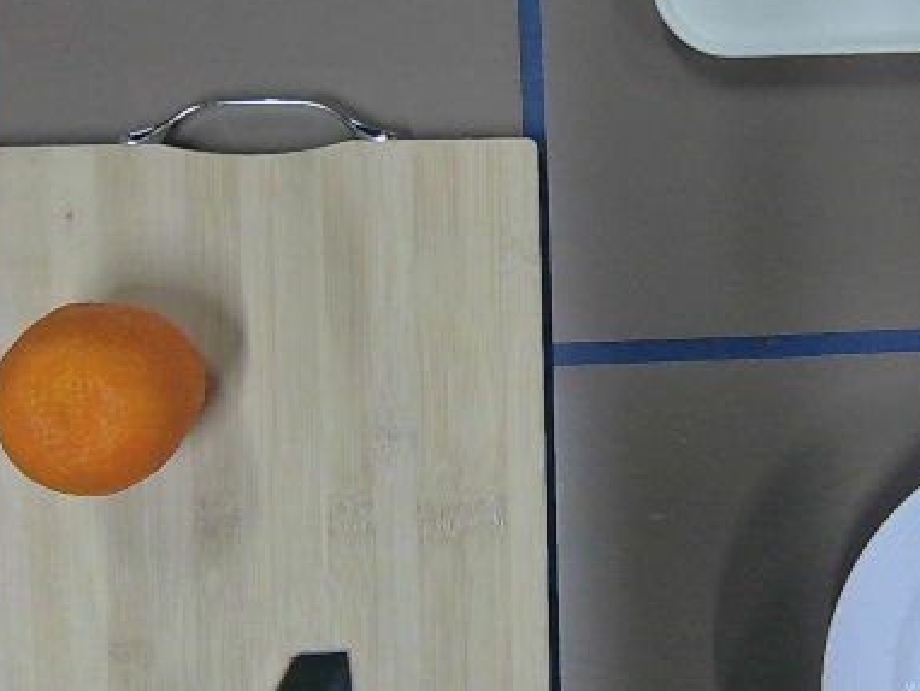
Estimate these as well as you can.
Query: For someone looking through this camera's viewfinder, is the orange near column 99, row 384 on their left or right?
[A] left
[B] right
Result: A
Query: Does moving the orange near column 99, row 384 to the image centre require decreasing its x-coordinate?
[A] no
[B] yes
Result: A
